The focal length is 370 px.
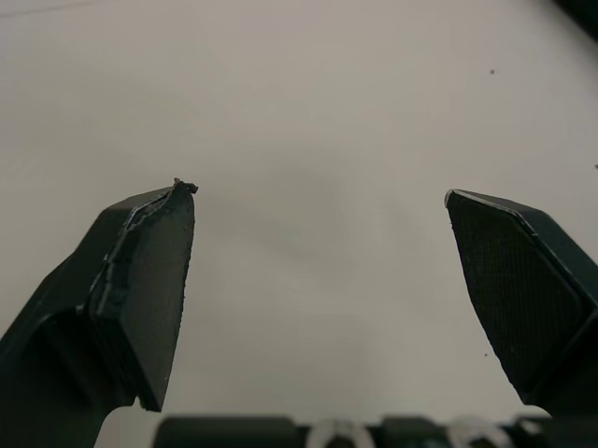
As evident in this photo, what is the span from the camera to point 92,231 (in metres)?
0.065

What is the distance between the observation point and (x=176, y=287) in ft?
0.261

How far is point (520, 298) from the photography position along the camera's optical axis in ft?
0.223

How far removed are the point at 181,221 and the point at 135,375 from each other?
1.43 inches

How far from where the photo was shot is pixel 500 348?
0.247 feet

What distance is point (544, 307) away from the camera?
0.204ft

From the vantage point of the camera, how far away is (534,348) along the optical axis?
6.5cm

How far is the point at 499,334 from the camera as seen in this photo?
76 mm

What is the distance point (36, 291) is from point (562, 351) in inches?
3.37

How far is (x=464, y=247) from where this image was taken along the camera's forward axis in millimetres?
91

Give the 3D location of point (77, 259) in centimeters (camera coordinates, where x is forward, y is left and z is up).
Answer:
(6.0, 3.7, -0.6)

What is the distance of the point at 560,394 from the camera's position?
2.43 inches

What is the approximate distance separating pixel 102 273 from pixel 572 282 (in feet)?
0.244

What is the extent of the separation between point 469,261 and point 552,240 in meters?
0.026

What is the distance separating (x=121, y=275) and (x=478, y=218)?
7.4 centimetres

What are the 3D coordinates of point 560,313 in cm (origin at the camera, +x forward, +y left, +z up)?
(5.9, -4.2, -1.5)

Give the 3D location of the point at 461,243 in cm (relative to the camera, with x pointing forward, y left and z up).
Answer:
(9.4, -4.1, -0.5)
